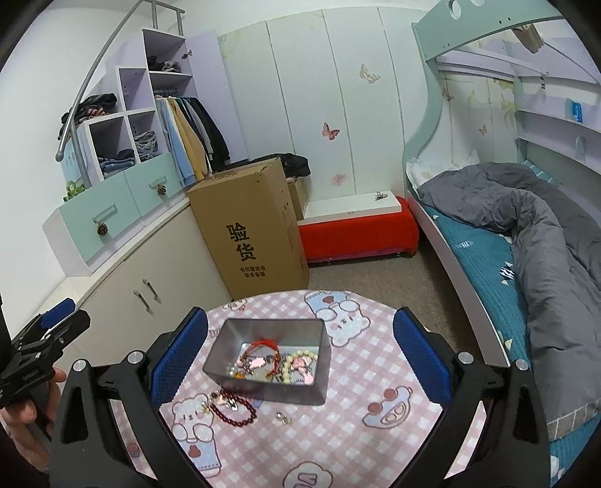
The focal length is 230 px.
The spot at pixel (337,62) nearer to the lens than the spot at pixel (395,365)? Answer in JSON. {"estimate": false}
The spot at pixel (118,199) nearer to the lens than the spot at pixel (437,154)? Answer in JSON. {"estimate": true}
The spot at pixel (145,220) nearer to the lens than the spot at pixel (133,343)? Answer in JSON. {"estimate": false}
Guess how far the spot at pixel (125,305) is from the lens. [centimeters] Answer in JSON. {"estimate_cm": 67}
